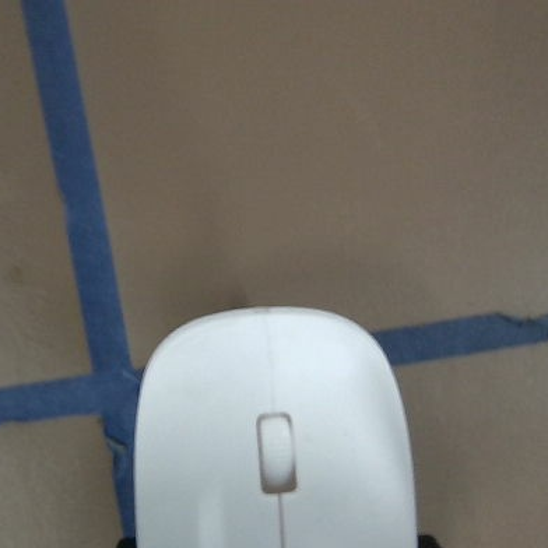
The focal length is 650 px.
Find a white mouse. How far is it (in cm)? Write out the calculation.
Position in the image: (274, 471)
Edges: (136, 489), (413, 489)
Size in the image = 413 - 136 = 277 px
True size: about 5.9 cm
Depth = focal length * true size / size in the image = 650 * 5.9 / 277 = 13.8 cm
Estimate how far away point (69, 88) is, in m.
0.153
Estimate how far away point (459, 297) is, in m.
0.170
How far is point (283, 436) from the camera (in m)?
0.135
